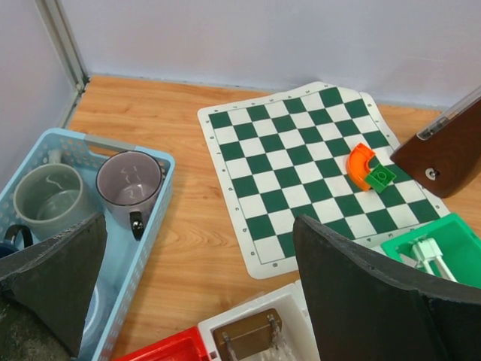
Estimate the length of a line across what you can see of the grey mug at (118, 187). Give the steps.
Actual size ≈ 8.8 cm
Edge pixels: (96, 178), (154, 202)
Size in the image = √((154 − 96)² + (202 − 178)²) = 63 px
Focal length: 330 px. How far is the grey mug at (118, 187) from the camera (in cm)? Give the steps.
Distance from the camera = focal length × actual size ÷ size in the image = 330 × 8.8 ÷ 63 = 46.1 cm
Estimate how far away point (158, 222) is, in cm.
47.0
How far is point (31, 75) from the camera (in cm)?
55.4
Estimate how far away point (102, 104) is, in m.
0.631
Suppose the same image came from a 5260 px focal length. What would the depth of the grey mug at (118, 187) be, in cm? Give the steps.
Distance from the camera = focal length × actual size ÷ size in the image = 5260 × 8.8 ÷ 63 = 734.7 cm
